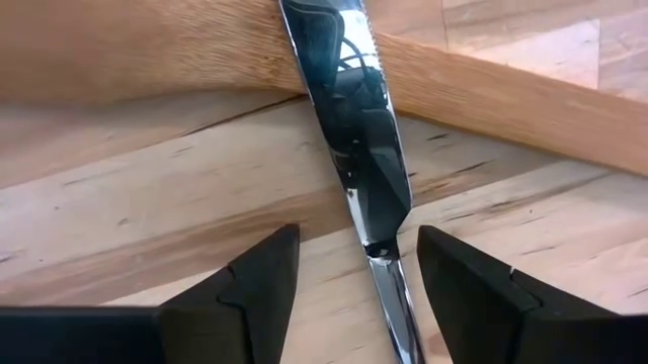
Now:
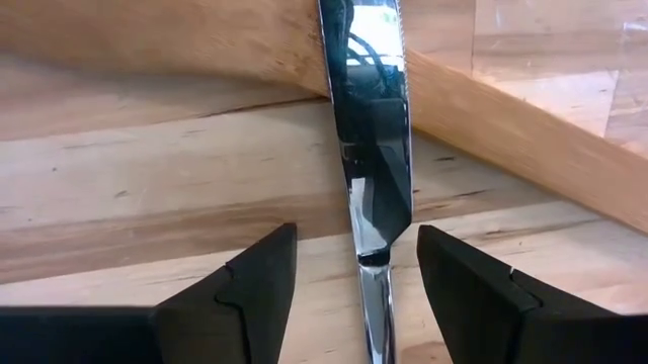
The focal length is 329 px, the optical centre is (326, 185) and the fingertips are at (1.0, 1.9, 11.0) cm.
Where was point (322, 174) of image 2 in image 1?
[315, 171]
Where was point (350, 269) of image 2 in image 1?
[360, 262]
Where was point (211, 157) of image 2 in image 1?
[202, 172]
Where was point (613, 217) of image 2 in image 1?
[623, 169]
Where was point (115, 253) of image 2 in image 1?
[128, 280]
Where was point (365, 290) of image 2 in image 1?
[378, 283]
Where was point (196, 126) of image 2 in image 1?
[184, 144]
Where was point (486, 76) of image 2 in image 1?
[463, 47]
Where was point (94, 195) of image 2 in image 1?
[97, 227]
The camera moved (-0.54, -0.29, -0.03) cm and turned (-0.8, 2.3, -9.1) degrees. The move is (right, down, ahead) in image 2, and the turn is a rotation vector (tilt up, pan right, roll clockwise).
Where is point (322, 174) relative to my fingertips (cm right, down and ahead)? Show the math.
Same point in image 1: (315, 171)
Lens distortion: small
Without the rotation = (315, 171) rotated by (0.8, -2.3, 9.1) degrees = (305, 164)
Shift in x = 305 - 322 = -17 px
Pixels from centre = 305 - 326 = -21 px
Depth = (focal length * move right - pixels from centre * move ahead) / shift = (329 * (-0.54) - (-21) * (-0.03)) / (-17) = (-177.66 - 0.63) / (-17) = -178.29 / (-17) = 10.5 cm
Right of the camera = (x - centre x) * depth / focal length = (322 - 326) * 10.5 / 329 = -0.1 cm
Down from the camera = (y - centre y) * depth / focal length = (174 - 185) * 10.5 / 329 = -0.4 cm
From the fingertips = (right, down, depth) - fingertips = (-0.1, -0.4, 10.5) - (1.0, 1.9, 11.0) = (-1.1, -2.3, -0.5) cm
If I closed now, would that point be between the fingertips? no
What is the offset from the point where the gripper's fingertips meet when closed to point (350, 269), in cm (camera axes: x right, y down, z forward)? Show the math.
Same point in image 1: (360, 262)
Lens distortion: small
Without the rotation = (360, 262) rotated by (0.8, -2.3, 9.1) degrees = (335, 260)
Shift in x = 335 - 350 = -15 px
Pixels from centre = 335 - 326 = 9 px
Depth = (focal length * move right - pixels from centre * move ahead) / shift = (329 * (-0.54) - 9 * (-0.03)) / (-15) = (-177.66 - (-0.27)) / (-15) = -177.39 / (-15) = 11.8 cm
Right of the camera = (x - centre x) * depth / focal length = (350 - 326) * 11.8 / 329 = 0.9 cm
Down from the camera = (y - centre y) * depth / focal length = (269 - 185) * 11.8 / 329 = 3.0 cm
From the fingertips = (right, down, depth) - fingertips = (0.9, 3.0, 11.8) - (1.0, 1.9, 11.0) = (-0.1, 1.1, 0.8) cm
If I closed now, would that point be between the fingertips? maybe
